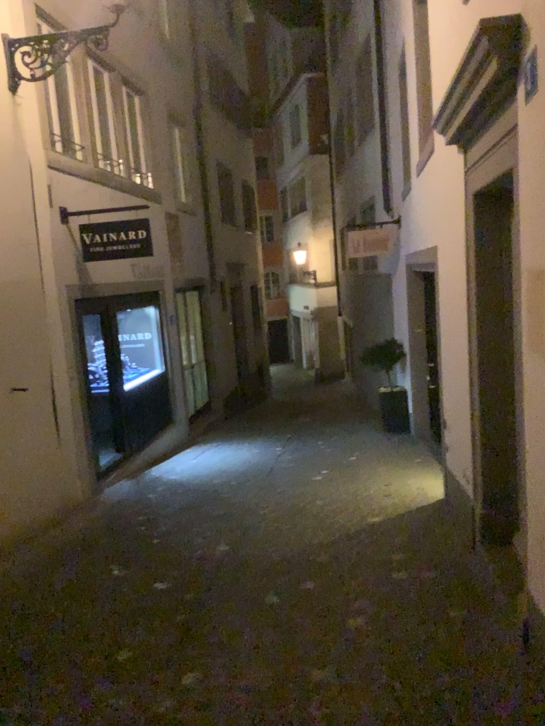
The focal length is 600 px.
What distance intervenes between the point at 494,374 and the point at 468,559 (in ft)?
4.03

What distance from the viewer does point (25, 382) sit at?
474cm

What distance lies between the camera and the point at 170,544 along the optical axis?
4559 millimetres

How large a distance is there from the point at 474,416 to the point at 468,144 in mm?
1795

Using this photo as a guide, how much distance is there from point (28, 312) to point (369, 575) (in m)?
3.26

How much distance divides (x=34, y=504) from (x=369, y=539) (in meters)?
2.63

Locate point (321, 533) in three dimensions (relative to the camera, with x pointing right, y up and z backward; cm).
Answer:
(39, -141, -473)

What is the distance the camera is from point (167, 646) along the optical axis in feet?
10.1

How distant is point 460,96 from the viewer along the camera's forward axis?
9.72ft

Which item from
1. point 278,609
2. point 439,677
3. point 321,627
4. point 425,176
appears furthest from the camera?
point 425,176

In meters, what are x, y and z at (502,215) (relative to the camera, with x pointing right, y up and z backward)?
(1.40, 0.85, -3.62)

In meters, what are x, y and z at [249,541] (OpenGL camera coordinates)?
(-0.17, -1.45, -4.63)

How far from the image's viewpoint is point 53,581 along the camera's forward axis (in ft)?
12.7

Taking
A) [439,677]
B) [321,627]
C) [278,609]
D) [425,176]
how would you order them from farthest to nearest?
[425,176]
[278,609]
[321,627]
[439,677]

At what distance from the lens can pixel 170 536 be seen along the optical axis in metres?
4.75

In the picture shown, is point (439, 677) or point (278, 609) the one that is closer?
point (439, 677)

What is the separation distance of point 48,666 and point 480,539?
2.83 metres

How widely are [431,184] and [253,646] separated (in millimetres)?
3320

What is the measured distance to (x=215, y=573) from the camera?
403 centimetres

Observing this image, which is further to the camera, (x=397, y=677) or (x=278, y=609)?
(x=278, y=609)

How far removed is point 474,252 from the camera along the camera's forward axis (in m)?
3.84

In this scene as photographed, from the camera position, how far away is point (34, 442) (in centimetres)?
480
